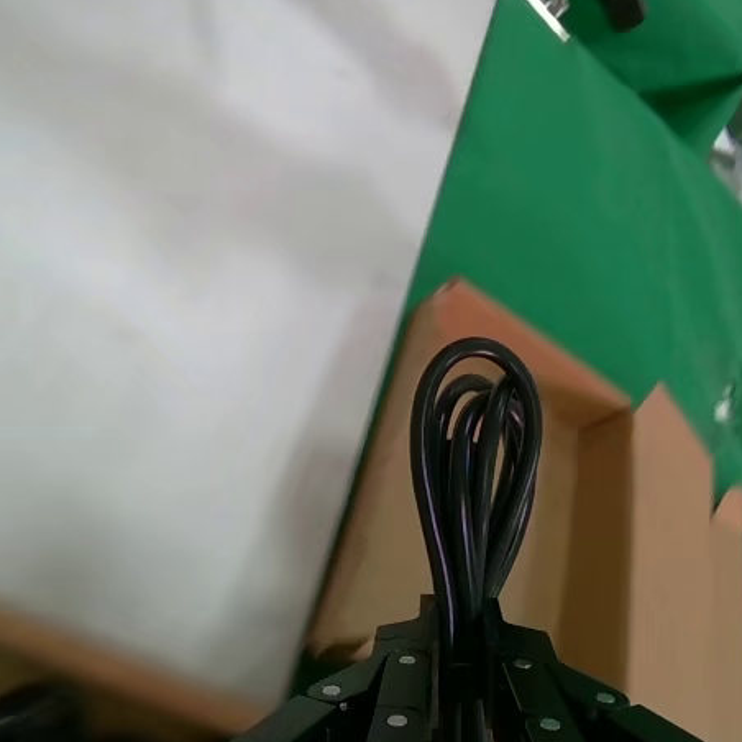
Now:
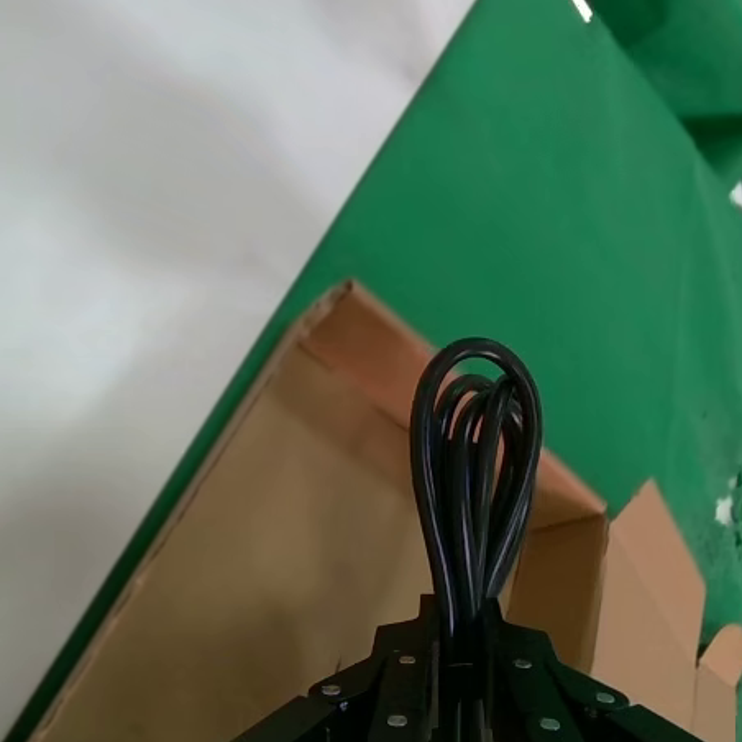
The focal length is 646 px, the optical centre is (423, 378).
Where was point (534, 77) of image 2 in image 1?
[532, 102]
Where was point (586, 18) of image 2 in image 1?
[564, 39]
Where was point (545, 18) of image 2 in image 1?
[533, 50]
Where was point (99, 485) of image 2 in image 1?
[339, 412]
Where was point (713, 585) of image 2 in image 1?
[719, 462]
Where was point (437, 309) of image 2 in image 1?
[496, 288]
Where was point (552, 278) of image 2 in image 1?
[569, 254]
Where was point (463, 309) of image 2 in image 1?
[513, 286]
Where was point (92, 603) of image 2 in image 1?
[351, 475]
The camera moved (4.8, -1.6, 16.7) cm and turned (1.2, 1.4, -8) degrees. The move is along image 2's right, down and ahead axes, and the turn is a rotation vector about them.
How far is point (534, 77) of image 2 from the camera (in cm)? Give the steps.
Match in image 1: (532, 102)
Lens distortion: small
Corrected for the turn = (532, 102) rotated by (-1.2, -1.4, 8) degrees = (551, 135)
Parallax in y = 135 − 77 = 58 px
Pixels from centre = 135 − 378 = -243 px
Depth = (focal length × move down − pixels from centre × move ahead) / parallax = (646 × (-1.6) − (-243) × 16.7) / 58 = (-1033.6 − (-4058.1)) / 58 = 3024.5 / 58 = 52.1 cm
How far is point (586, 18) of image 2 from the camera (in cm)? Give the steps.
Match in image 1: (564, 39)
Lens distortion: small
Corrected for the turn = (564, 39) rotated by (-1.2, -1.4, 8) degrees = (590, 79)
Parallax in y = 79 − 18 = 61 px
Pixels from centre = 79 − 378 = -299 px
Depth = (focal length × move down − pixels from centre × move ahead) / parallax = (646 × (-1.6) − (-299) × 16.7) / 61 = (-1033.6 − (-4993.3)) / 61 = 3959.7 / 61 = 64.9 cm
